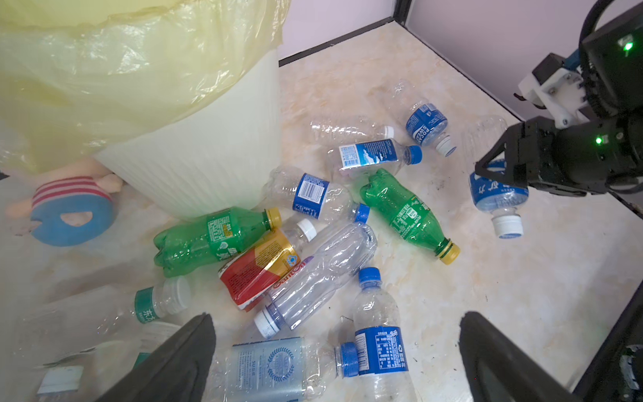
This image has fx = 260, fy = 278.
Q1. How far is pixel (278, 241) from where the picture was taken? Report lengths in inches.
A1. 13.8

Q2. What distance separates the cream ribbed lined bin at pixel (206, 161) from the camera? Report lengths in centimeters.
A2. 28.0

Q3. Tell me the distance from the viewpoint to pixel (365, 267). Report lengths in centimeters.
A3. 39.6

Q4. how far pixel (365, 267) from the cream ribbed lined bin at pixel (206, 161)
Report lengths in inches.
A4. 10.1

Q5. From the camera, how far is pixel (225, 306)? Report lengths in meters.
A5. 0.372

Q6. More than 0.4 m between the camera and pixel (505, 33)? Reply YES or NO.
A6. YES

